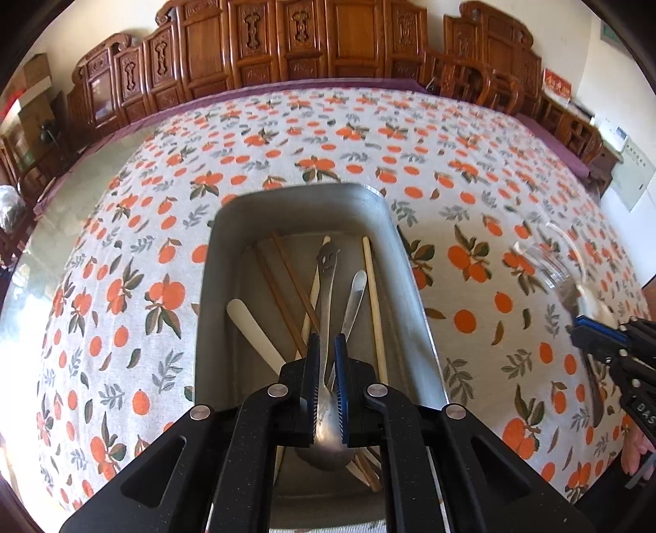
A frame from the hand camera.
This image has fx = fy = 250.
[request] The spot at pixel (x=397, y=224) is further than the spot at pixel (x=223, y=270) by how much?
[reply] 6.1 cm
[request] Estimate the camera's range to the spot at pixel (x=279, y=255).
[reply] 20.8 cm
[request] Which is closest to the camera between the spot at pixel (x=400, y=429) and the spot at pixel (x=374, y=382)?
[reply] the spot at pixel (x=400, y=429)
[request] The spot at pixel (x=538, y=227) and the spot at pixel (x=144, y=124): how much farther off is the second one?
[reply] 53.8 cm
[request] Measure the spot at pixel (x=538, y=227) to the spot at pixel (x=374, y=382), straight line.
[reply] 31.6 cm
